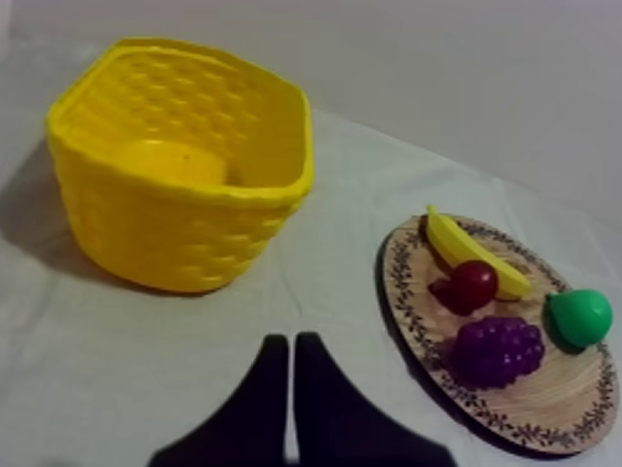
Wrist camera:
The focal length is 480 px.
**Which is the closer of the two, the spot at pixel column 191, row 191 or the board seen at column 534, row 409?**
the spot at pixel column 191, row 191

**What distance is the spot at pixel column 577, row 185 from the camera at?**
78.7 cm

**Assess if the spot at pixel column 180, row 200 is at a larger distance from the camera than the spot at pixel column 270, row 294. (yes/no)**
no

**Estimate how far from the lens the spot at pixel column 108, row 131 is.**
41.2 cm

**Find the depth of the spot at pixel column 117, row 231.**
29.6 cm

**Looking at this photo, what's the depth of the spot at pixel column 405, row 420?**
33.7 cm

